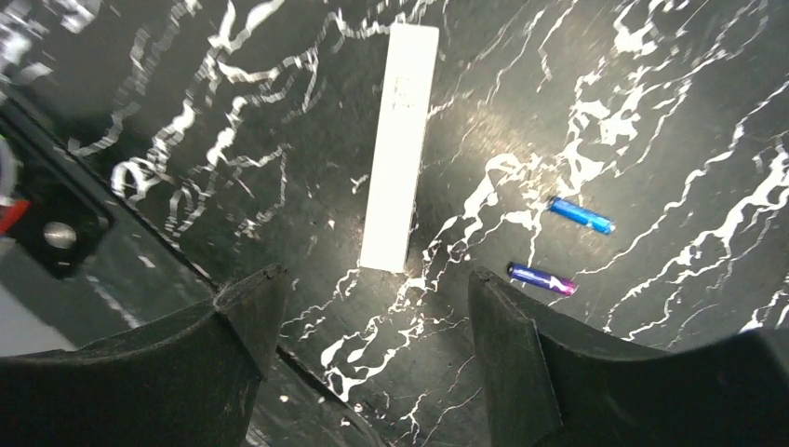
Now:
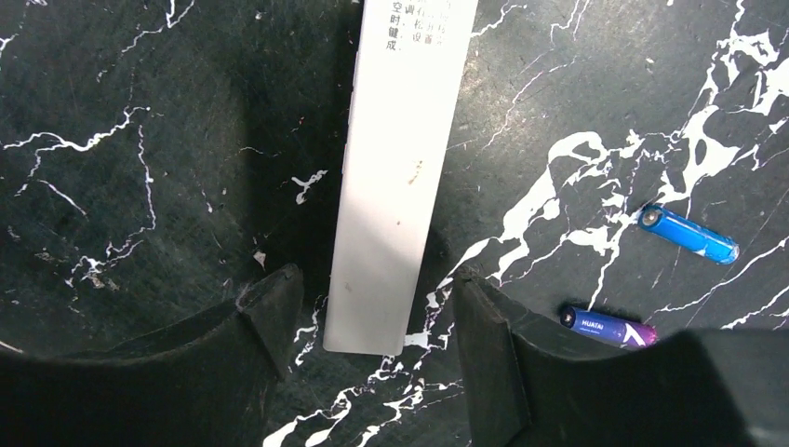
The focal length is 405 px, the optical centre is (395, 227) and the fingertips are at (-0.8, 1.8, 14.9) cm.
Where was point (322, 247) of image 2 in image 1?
[361, 217]
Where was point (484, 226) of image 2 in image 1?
[453, 208]
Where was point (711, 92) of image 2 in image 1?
[574, 133]
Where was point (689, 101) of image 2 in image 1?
[563, 138]
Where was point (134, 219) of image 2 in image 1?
[273, 199]
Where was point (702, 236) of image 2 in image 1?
[593, 218]
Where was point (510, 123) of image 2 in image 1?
[462, 150]
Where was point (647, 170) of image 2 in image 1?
[547, 176]
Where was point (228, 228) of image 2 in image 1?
[317, 206]
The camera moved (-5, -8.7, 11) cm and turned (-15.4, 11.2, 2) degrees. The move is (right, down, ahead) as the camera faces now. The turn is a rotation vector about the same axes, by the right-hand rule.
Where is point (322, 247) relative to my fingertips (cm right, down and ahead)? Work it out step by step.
Match in image 1: (361, 217)
Lens distortion: small
Corrected for the turn = (361, 217) rotated by (15.4, -11.2, -2) degrees = (273, 105)
Shift in y = 105 − 247 = -142 px
Pixels from centre = 105 − 227 = -122 px
Depth = (focal length × move down − pixels from centre × move ahead) ÷ shift = (405 × (-8.7) − (-122) × 11) ÷ (-142) = (-3523.5 − (-1342)) ÷ (-142) = -2181.5 ÷ (-142) = 15.4 cm
Right of the camera = (x − centre x) × depth ÷ focal length = (322 − 395) × 15.4 ÷ 405 = -2.8 cm
Down from the camera = (y − centre y) × depth ÷ focal length = (247 − 227) × 15.4 ÷ 405 = 0.8 cm
Offset = (right, down, depth) − fingertips = (-2.8, 0.8, 15.4) − (-0.8, 1.8, 14.9) = (-2.0, -1.0, 0.5) cm
Between the fingers? maybe
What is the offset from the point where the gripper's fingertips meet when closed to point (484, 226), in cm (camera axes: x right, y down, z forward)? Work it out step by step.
Match in image 1: (453, 208)
Lens distortion: small
Corrected for the turn = (453, 208) rotated by (15.4, -11.2, -2) degrees = (371, 94)
Shift in y = 94 − 226 = -132 px
Pixels from centre = 94 − 227 = -133 px
Depth = (focal length × move down − pixels from centre × move ahead) ÷ shift = (405 × (-8.7) − (-133) × 11) ÷ (-132) = (-3523.5 − (-1463)) ÷ (-132) = -2060.5 ÷ (-132) = 15.6 cm
Right of the camera = (x − centre x) × depth ÷ focal length = (484 − 395) × 15.6 ÷ 405 = 3.4 cm
Down from the camera = (y − centre y) × depth ÷ focal length = (226 − 227) × 15.6 ÷ 405 = 0.0 cm
Offset = (right, down, depth) − fingertips = (3.4, 0.0, 15.6) − (-0.8, 1.8, 14.9) = (4.2, -1.8, 0.7) cm
Between the fingers? no
